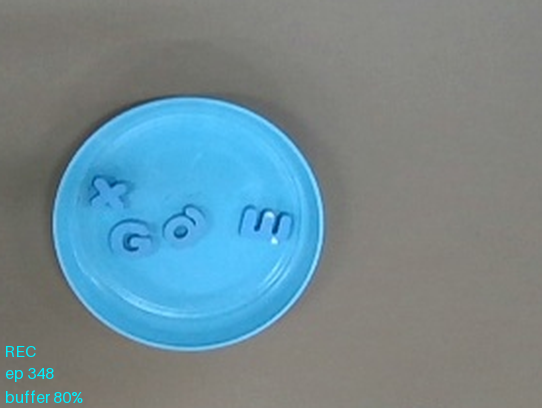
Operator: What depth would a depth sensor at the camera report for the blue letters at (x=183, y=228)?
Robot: approximately 572 millimeters
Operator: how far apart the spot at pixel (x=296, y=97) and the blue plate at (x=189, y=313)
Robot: approximately 187 millimeters
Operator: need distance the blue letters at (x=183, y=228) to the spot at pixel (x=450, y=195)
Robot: approximately 205 millimeters
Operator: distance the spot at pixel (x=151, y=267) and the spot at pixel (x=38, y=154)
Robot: approximately 121 millimeters
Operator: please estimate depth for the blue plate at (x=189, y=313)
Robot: approximately 594 millimeters
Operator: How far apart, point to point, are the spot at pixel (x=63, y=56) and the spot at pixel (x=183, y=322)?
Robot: approximately 222 millimeters
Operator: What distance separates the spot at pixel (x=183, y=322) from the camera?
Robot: approximately 592 millimeters
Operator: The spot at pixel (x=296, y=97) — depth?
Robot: approximately 550 millimeters
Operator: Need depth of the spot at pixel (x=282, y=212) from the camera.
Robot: approximately 571 millimeters
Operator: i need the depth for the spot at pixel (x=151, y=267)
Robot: approximately 580 millimeters
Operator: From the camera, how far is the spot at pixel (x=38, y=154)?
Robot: approximately 547 millimeters
